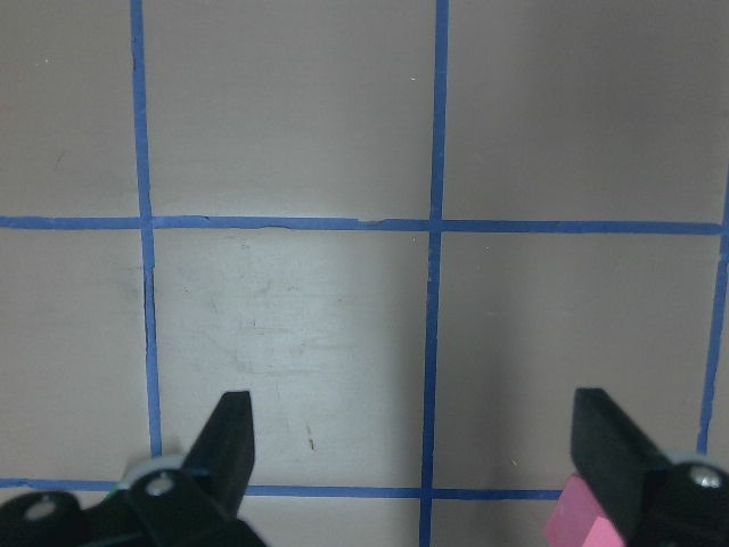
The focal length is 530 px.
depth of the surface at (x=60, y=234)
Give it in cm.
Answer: about 43.7 centimeters
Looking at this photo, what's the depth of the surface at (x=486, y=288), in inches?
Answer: about 17.4 inches
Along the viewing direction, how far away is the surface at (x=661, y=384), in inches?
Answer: about 17.8 inches
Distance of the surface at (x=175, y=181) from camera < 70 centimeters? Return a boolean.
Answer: true
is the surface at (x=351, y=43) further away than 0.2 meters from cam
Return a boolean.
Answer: true
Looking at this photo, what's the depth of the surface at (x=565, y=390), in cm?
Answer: about 45.5 centimeters
